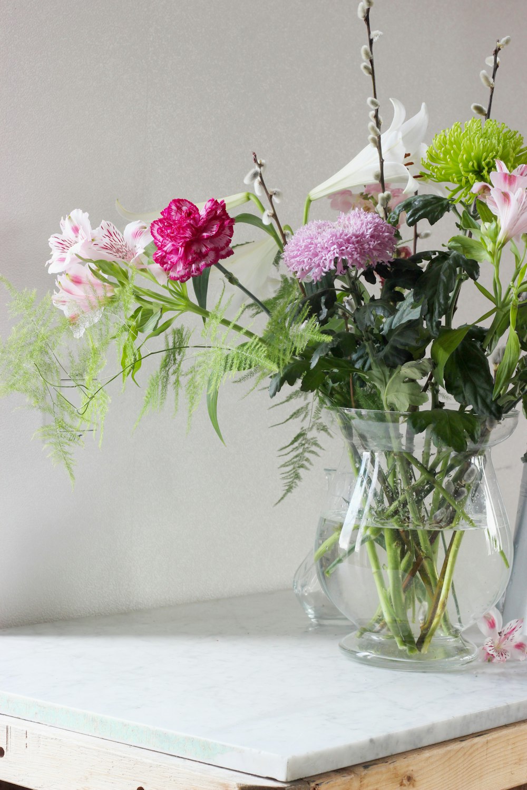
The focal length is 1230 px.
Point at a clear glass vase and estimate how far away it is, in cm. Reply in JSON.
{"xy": [411, 540], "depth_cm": 105.4}
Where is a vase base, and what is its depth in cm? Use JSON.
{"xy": [403, 661], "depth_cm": 105.6}
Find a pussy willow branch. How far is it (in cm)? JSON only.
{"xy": [377, 109], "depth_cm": 103.4}
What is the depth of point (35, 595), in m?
1.21
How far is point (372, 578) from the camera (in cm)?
106.9
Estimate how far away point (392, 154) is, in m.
1.05
